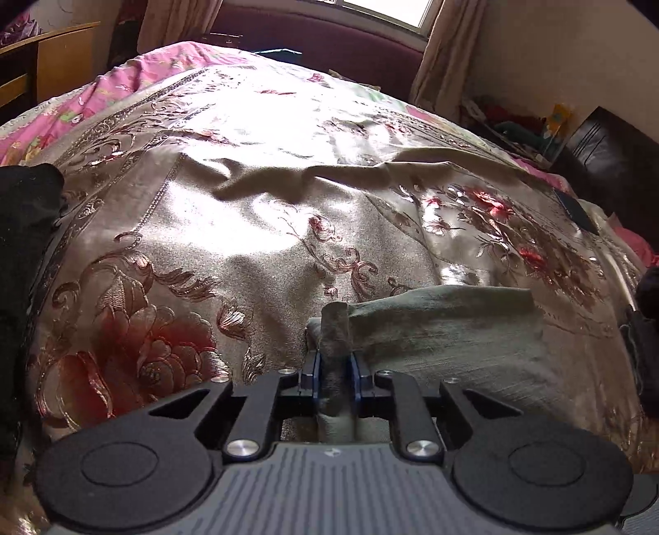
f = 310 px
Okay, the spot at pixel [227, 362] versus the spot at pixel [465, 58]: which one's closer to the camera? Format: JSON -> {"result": "spot at pixel [227, 362]"}
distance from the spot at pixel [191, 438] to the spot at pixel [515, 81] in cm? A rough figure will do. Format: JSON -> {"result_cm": 242}
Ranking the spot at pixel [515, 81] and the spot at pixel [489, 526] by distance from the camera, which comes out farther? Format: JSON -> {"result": "spot at pixel [515, 81]"}
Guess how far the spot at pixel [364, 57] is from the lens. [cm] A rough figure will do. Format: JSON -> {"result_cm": 158}
